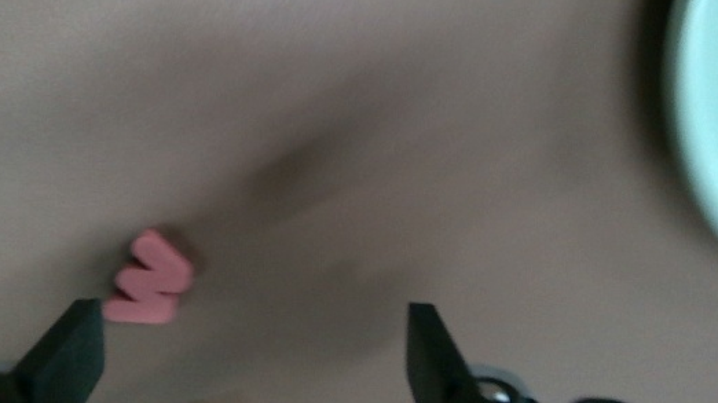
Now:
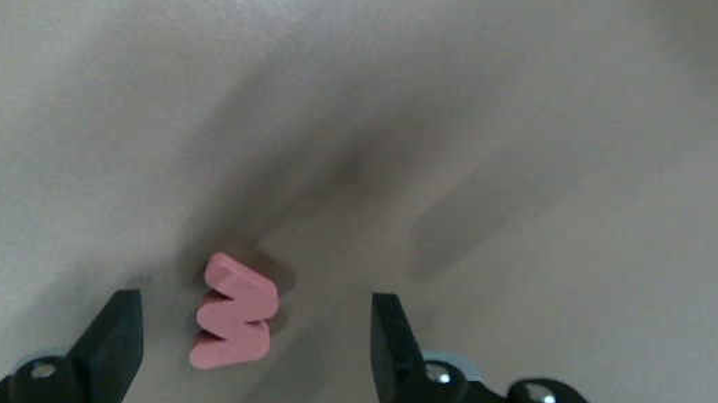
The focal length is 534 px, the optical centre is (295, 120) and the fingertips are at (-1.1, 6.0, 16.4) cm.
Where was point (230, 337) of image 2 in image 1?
[142, 300]
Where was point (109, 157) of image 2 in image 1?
[80, 128]
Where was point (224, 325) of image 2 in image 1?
[139, 289]
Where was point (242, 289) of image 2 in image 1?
[162, 263]
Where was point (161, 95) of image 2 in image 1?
[139, 87]
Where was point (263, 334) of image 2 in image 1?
[171, 303]
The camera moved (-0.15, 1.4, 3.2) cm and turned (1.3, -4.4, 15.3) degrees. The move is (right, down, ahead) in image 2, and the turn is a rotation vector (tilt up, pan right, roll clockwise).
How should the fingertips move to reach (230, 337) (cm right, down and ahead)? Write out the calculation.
Same point in image 1: (142, 300)
Lens distortion: small
Without the rotation = (142, 300) rotated by (-1.3, 4.4, -15.3) degrees = (238, 339)
Shift in x = 238 - 230 = 8 px, too small to triangulate
Depth ≈ 16.6 cm
Right of the camera = (x - centre x) * depth / focal length = (230 - 295) * 16.6 / 534 = -2.0 cm
Down from the camera = (y - centre y) * depth / focal length = (337 - 120) * 16.6 / 534 = 6.7 cm
From the fingertips = (right, down, depth) - fingertips = (-2.0, 6.7, 16.6) - (-1.1, 6.0, 16.4) = (-0.9, 0.7, 0.2) cm
Between the fingers? yes
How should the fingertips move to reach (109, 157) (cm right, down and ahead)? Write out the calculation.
Same point in image 1: (80, 128)
Lens distortion: small
Without the rotation = (80, 128) rotated by (-1.3, 4.4, -15.3) degrees = (136, 189)
Shift in y = 189 - 157 = 32 px
Pixels from centre = 189 - 120 = 69 px
Depth = (focal length * move down - pixels from centre * move ahead) / shift = (534 * 1.4 - 69 * 3.2) / 32 = (747.6 - 220.8) / 32 = 526.8 / 32 = 16.5 cm
Right of the camera = (x - centre x) * depth / focal length = (109 - 295) * 16.5 / 534 = -5.7 cm
Down from the camera = (y - centre y) * depth / focal length = (157 - 120) * 16.5 / 534 = 1.1 cm
From the fingertips = (right, down, depth) - fingertips = (-5.7, 1.1, 16.5) - (-1.1, 6.0, 16.4) = (-4.6, -4.9, 0.1) cm
Between the fingers? no
